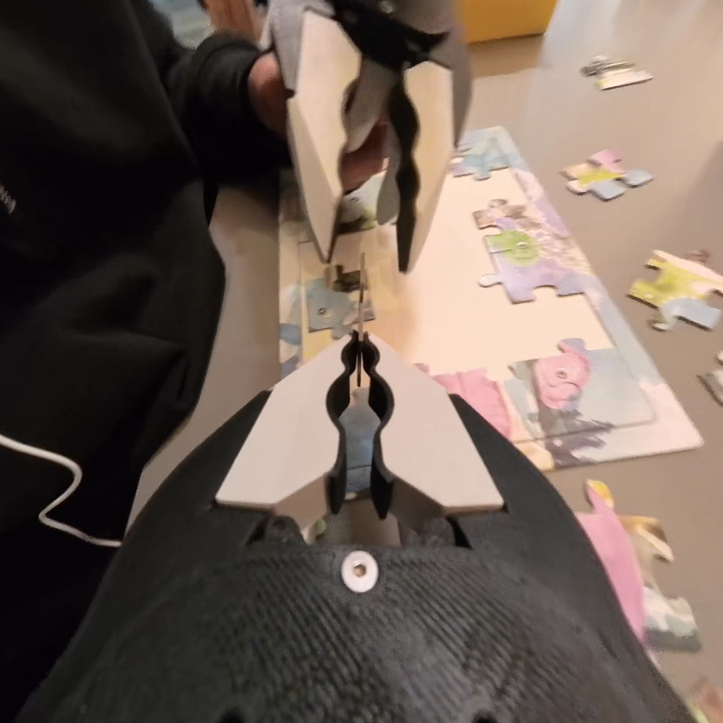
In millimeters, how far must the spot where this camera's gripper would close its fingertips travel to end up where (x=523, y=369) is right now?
101

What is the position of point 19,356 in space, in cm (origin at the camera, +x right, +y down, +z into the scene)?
(-14.8, -0.2, 13.2)

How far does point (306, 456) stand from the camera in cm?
7.4

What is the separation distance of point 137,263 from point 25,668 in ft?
0.692

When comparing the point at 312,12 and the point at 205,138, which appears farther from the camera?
the point at 205,138

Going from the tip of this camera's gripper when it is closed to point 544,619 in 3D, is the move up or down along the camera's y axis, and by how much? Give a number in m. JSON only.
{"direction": "down", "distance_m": 0.052}

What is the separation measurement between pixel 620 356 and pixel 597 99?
0.929 ft

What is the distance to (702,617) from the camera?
0.124 meters

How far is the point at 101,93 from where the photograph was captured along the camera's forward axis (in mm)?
183

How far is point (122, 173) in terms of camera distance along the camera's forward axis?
0.194 meters

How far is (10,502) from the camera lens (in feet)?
0.410

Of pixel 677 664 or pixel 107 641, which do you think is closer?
pixel 107 641

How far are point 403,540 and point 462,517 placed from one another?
3.95 inches

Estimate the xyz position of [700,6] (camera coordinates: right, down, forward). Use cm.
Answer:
(39.1, -40.9, 35.0)

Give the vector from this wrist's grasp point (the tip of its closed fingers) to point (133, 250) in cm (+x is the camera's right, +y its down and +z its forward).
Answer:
(-14.9, -5.8, 4.5)

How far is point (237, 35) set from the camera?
0.820ft

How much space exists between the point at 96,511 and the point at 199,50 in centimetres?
34.6

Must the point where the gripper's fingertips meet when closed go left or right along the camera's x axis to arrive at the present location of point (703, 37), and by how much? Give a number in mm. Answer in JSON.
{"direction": "right", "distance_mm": 360}

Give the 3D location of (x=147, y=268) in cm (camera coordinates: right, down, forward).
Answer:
(-14.0, -6.1, 19.9)

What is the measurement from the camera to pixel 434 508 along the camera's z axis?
0.064 metres

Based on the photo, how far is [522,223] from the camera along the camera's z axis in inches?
9.09

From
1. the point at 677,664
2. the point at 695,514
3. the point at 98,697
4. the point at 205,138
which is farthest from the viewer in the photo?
the point at 205,138

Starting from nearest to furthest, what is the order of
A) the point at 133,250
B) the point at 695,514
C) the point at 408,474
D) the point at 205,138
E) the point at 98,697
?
1. the point at 98,697
2. the point at 408,474
3. the point at 695,514
4. the point at 133,250
5. the point at 205,138

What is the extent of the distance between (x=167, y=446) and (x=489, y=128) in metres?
0.378

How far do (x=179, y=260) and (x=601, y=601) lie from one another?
259 mm

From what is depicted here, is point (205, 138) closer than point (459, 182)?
No

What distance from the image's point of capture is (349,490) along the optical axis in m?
0.160
